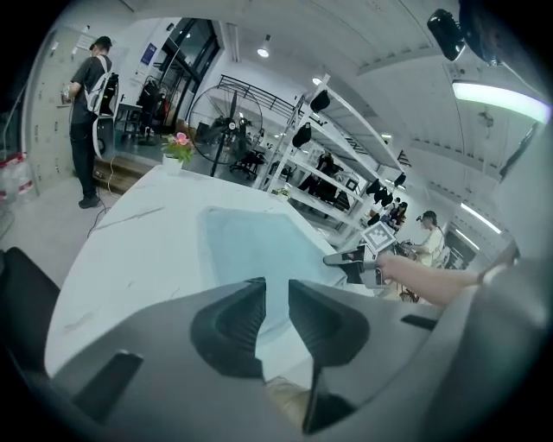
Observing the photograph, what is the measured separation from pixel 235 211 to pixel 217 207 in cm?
6.0

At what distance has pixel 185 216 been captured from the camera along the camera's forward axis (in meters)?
0.284

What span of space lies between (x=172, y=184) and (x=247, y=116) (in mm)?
1212

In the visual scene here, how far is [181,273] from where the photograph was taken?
0.172 metres

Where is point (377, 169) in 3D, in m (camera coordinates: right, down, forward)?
(2.088, -0.999, 2.201)

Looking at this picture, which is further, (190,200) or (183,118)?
(183,118)

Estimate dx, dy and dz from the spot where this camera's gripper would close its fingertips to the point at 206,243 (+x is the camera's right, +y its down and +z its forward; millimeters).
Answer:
(-152, 0, 139)

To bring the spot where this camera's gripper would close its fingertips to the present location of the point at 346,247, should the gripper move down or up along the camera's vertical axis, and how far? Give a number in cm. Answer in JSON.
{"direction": "down", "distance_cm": 33.4}

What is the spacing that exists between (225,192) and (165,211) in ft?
0.894

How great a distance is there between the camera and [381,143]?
53.13 inches

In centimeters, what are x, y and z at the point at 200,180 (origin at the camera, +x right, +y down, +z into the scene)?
(-31.5, -15.5, 48.9)

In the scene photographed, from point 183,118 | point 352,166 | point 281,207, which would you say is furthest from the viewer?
point 183,118

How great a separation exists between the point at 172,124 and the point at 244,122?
481.9 cm

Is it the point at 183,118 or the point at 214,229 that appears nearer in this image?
the point at 214,229

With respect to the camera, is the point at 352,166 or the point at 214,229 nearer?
the point at 214,229

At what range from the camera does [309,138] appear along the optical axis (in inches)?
45.02

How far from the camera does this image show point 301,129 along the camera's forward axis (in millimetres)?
1111

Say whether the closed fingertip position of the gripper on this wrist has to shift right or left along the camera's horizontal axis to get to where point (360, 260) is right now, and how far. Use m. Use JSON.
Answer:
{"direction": "right", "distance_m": 0.201}

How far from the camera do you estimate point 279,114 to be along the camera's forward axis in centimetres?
580.9

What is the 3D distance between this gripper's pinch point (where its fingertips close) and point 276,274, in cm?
16.9

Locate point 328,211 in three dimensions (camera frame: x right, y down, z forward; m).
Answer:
(0.750, -0.098, 1.766)

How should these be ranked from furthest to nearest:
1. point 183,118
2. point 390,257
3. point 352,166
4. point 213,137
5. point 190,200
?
point 183,118 → point 352,166 → point 213,137 → point 190,200 → point 390,257

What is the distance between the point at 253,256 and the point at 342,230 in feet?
9.481

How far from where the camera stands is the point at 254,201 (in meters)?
0.569

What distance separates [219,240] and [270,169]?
191.6cm

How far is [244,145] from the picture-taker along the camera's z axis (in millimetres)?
1315

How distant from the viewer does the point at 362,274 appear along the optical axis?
0.268 meters
